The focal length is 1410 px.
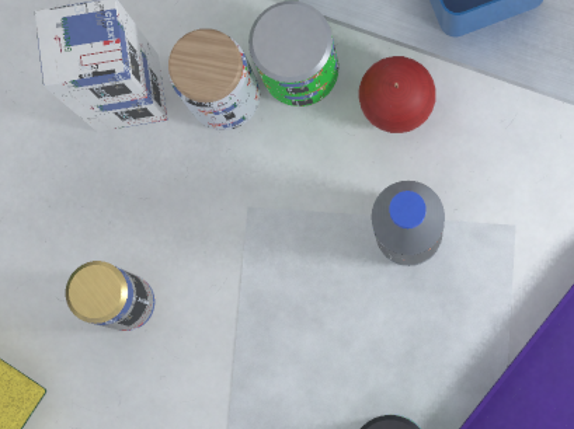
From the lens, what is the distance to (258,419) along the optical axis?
1.307m

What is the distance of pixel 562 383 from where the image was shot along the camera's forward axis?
1.283 meters

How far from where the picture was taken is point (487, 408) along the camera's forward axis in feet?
4.218

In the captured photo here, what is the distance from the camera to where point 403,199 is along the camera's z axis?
115.9 centimetres

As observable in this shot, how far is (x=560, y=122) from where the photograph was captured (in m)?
1.318

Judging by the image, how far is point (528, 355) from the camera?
1.289 metres

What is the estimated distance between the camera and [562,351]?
1.286m
